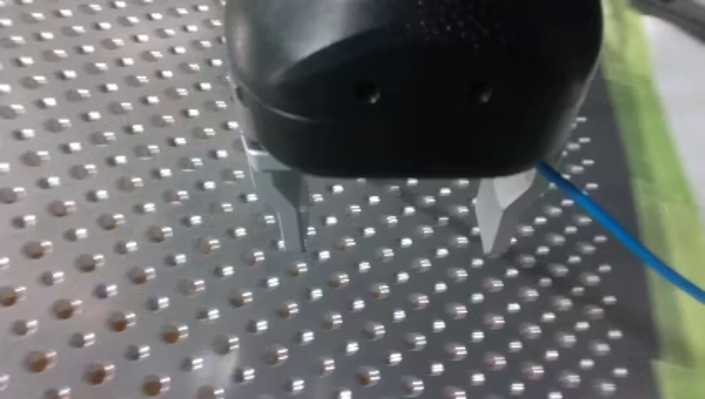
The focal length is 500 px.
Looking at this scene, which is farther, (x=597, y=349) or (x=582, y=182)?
(x=582, y=182)

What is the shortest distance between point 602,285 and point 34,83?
12.14 inches

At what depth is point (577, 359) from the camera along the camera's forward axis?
0.251m

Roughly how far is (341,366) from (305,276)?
4.3cm

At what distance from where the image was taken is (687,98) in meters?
0.416

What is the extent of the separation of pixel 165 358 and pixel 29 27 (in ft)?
0.609

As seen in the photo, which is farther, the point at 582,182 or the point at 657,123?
the point at 657,123

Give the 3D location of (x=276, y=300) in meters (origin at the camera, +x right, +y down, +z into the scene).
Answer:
(-0.035, 0.037, 0.219)

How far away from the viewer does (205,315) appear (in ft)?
0.676

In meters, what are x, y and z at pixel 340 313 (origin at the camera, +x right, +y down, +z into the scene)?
(-0.008, 0.044, 0.225)

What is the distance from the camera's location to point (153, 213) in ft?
0.729

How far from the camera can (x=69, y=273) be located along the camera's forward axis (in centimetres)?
19.9

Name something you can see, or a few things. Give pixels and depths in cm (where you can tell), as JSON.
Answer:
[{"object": "perforated table", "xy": [125, 275], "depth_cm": 20.5}, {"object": "green tape", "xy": [657, 167], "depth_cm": 35.4}, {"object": "blue cable", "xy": [614, 226]}]

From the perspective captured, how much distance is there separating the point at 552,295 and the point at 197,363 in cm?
18.1

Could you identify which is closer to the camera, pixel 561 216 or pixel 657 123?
pixel 561 216

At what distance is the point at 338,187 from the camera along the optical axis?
0.262 meters

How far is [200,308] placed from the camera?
0.679 feet

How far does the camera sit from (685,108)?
1.336 feet
